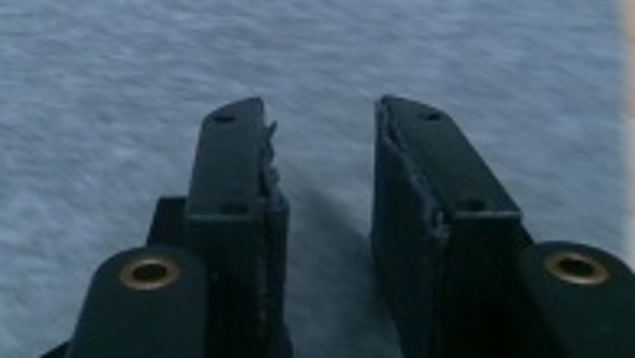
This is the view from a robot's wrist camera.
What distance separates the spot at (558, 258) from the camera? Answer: 7.2 cm
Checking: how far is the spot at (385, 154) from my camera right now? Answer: 9.4 cm
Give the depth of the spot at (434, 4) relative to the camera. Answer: 14.3 cm
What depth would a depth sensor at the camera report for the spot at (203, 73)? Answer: 13.2 cm
